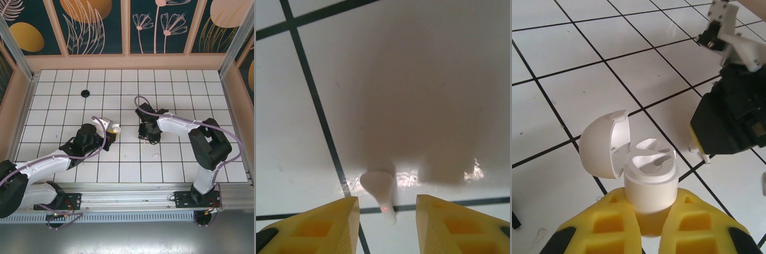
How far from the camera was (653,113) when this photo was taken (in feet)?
0.91

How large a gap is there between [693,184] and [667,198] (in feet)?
0.56

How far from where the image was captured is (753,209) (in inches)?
9.18

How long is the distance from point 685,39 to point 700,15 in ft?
0.42

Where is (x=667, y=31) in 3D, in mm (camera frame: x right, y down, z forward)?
(54, -184, 401)

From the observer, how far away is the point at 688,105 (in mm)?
302

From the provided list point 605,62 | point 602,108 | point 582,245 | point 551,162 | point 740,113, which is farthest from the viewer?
point 605,62

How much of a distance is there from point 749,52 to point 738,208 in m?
0.17

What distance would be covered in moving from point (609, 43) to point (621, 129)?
0.27 metres

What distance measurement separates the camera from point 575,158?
0.22m

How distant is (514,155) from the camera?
205 millimetres

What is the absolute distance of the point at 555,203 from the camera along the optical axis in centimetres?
19.0

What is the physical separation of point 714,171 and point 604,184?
131 millimetres

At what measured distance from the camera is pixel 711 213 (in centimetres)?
6.8

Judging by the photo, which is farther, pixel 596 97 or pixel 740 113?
pixel 596 97

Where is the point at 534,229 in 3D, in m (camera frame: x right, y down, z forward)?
(-0.088, 0.086, 0.175)

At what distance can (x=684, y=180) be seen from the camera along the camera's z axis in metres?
0.23

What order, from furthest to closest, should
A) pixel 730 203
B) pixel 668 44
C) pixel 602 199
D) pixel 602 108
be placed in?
pixel 668 44
pixel 602 108
pixel 730 203
pixel 602 199

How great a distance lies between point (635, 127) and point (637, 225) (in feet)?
0.64

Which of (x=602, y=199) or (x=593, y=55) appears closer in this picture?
(x=602, y=199)

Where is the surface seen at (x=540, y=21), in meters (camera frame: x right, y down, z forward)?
(-0.154, -0.164, 0.326)

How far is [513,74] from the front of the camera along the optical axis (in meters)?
0.26
